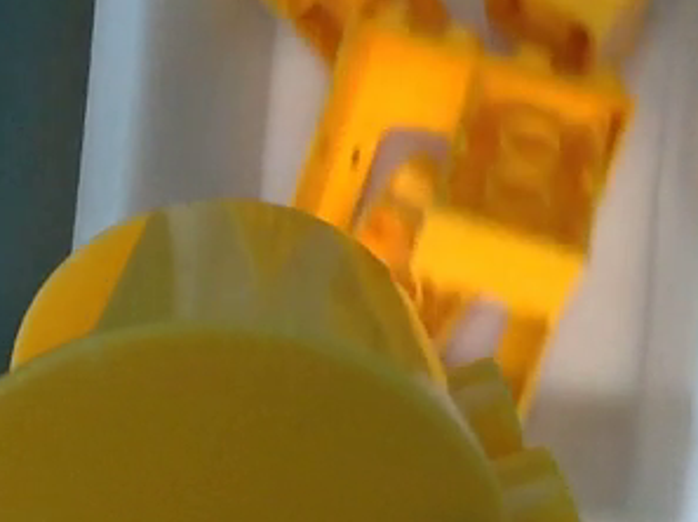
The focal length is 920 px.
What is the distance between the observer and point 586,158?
192mm

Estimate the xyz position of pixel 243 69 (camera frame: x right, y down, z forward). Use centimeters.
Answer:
(-2.5, -4.6, 22.0)

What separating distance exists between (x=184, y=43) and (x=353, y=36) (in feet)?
0.123

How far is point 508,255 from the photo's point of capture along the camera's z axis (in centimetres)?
17.9

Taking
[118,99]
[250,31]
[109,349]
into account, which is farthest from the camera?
[250,31]

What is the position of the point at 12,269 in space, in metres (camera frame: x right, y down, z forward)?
(-0.063, 0.002, 0.169)

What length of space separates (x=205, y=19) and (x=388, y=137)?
0.057m

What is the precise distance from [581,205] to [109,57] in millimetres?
95

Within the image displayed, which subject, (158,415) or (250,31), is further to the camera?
(250,31)

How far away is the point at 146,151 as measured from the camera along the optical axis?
17.5cm

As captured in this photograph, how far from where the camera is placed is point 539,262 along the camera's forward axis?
178 mm

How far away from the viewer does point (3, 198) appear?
0.166 metres

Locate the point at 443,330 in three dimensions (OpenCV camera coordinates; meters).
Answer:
(0.021, 0.016, 0.211)

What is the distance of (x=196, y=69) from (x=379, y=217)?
5.2 centimetres

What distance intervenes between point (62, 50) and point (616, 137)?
0.376 ft

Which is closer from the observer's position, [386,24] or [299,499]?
[299,499]

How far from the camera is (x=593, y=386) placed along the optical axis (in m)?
0.224

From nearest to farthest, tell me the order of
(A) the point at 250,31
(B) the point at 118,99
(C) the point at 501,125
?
(B) the point at 118,99 < (C) the point at 501,125 < (A) the point at 250,31

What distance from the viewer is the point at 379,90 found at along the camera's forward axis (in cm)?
21.5

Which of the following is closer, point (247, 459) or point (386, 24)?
point (247, 459)

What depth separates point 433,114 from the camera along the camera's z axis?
0.221 meters

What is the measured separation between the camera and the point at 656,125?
0.739 ft

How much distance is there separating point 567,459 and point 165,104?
0.127 meters
